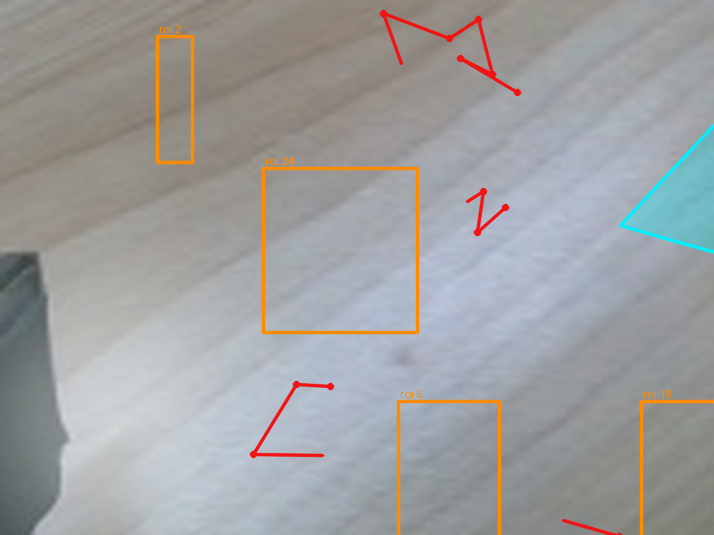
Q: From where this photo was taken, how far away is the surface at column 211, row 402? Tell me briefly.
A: That's 12.6 centimeters.
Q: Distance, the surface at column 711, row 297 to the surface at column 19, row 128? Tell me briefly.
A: Roughly 10.6 centimeters in a straight line.
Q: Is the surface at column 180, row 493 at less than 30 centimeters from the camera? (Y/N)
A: Y.
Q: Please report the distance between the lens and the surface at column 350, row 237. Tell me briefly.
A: Roughly 13.9 centimeters.
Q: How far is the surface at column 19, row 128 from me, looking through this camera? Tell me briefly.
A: It's roughly 14.4 centimeters from the lens.
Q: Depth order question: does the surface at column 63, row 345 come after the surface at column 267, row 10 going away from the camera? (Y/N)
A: N.
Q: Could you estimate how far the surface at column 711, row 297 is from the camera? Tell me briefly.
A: 13.9 centimeters or so.
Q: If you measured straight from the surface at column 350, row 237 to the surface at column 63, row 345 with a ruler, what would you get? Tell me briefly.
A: roughly 4.3 centimeters
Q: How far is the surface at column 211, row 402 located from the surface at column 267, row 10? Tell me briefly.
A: It comes to 6.8 centimeters.
